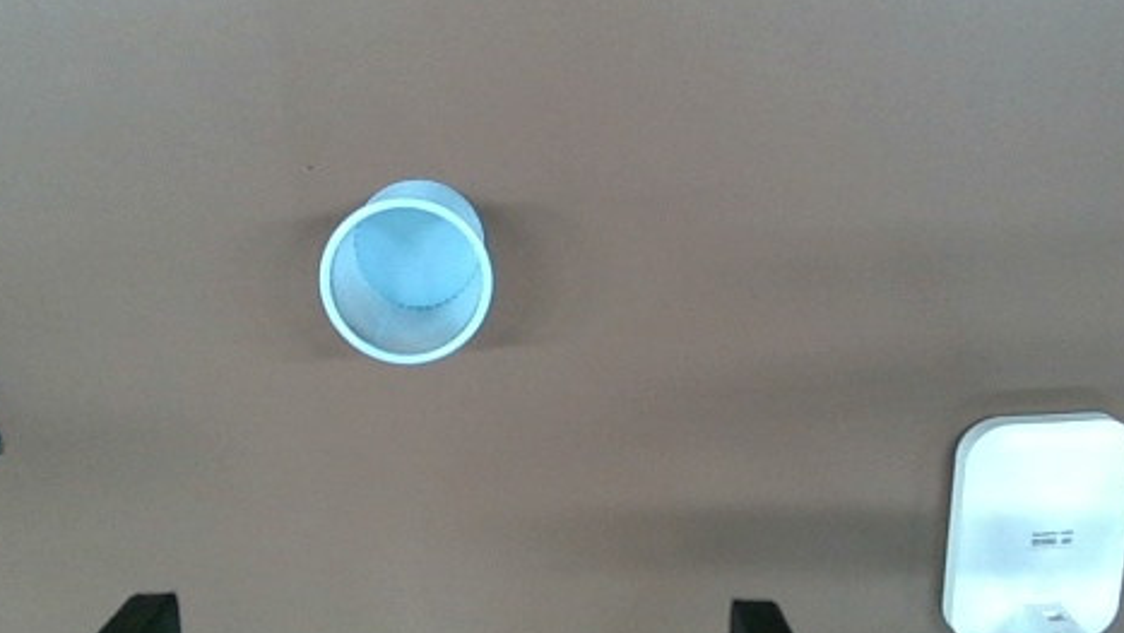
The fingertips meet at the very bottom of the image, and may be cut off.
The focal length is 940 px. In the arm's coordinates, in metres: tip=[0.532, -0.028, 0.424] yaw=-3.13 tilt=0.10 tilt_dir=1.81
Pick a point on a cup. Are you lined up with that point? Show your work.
Cup: pixel (407, 280)
Where the gripper would land: (486, 260)
Offset right in the image ≈ -0.051 m
Offset up in the image ≈ -0.028 m
Image right, in the arm's axes = (cos(yaw), sin(yaw)) = (cos(-3.13), sin(-3.13)) = (-1.000, -0.012)
Image up, in the arm's axes = (-sin(yaw), cos(yaw)) = (0.012, -1.000)
Move = offset right × image right + offset up × image up = -0.051 × (-1.000, -0.012) + (-0.028) × (0.012, -1.000) = (0.051, 0.029) m
New position = tip + move = (0.532, -0.028) + (0.051, 0.029) = (0.583, 0.001) m
Length of the move = √(0.051² + 0.029²) = 0.059 m
Lined up (within 0.02 m)? 0.059 ≥ 0.02, so no
